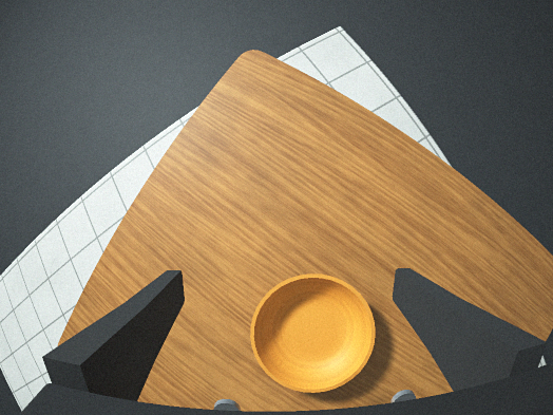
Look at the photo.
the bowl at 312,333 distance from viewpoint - 25 centimeters
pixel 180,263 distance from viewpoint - 28 centimeters
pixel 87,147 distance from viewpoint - 104 centimeters
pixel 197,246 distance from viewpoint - 28 centimeters
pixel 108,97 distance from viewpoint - 106 centimeters
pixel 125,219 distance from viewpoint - 29 centimeters
